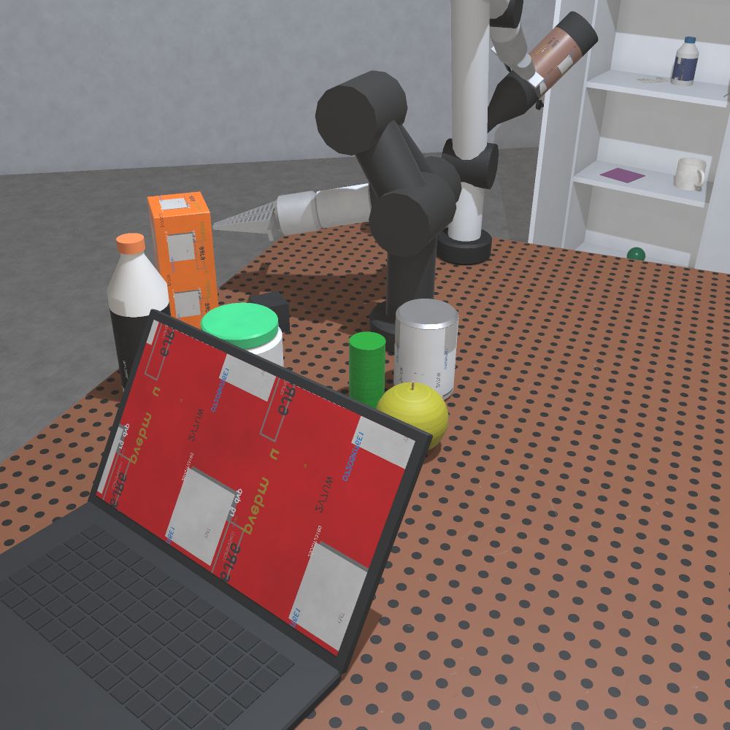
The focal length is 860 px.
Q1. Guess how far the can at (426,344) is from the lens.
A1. About 986 mm from the camera.

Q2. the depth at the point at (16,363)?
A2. 2295 mm from the camera.

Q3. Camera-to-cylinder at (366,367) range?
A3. About 992 mm from the camera.

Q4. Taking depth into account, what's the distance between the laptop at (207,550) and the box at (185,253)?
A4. About 427 mm.

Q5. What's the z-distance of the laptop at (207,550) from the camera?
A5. It's 768 mm away.

